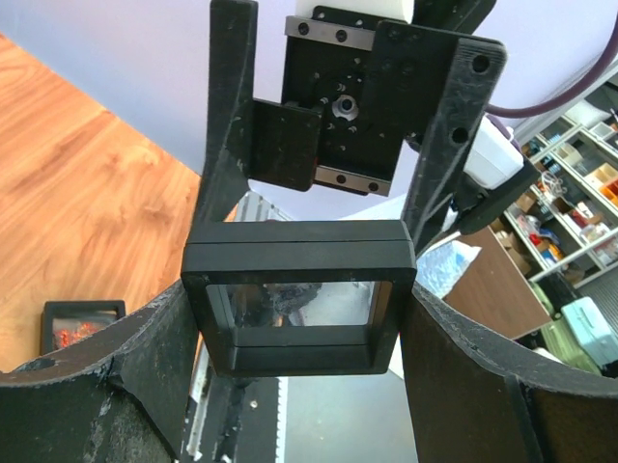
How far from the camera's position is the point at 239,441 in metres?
0.443

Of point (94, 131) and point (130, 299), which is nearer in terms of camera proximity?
point (130, 299)

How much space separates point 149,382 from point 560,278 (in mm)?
4674

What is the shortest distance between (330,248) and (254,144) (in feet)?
0.450

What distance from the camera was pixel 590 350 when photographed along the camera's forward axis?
3309mm

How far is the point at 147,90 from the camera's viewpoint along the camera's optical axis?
2.307 ft

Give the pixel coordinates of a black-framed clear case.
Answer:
(299, 294)

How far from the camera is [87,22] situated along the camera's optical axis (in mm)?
641

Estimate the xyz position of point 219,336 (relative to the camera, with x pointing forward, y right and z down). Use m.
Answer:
(0.142, -0.031, 0.036)

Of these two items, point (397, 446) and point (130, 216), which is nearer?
point (130, 216)

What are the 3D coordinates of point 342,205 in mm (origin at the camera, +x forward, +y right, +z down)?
(850, 67, -52)

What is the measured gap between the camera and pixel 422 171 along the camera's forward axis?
18.9 cm

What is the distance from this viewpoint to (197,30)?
0.653 meters

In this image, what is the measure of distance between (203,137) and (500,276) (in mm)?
3264

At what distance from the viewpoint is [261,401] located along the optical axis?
49.7 cm

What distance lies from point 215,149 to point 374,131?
9.1 centimetres

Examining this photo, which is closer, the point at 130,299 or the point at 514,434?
the point at 514,434

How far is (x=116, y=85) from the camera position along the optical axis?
697mm
